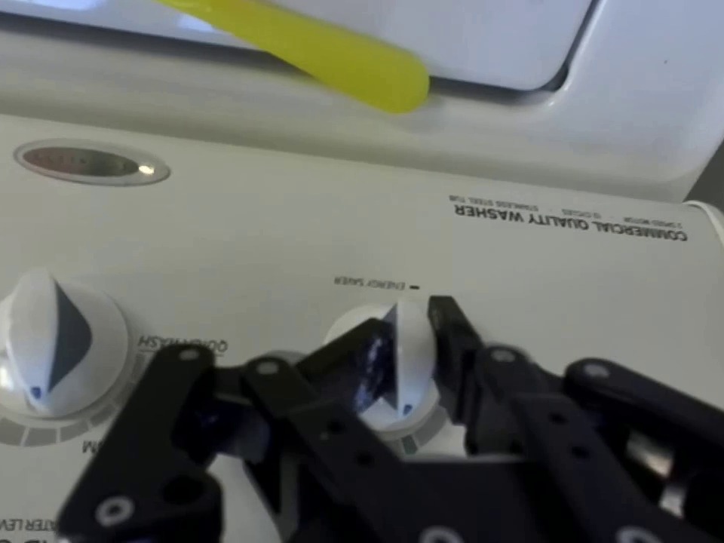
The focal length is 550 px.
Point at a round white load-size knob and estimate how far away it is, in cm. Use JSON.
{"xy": [52, 342], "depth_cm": 13.4}
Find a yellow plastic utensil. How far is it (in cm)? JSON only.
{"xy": [364, 66], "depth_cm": 21.0}
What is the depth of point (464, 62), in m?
0.216
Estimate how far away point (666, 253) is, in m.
0.217
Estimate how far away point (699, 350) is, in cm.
20.0
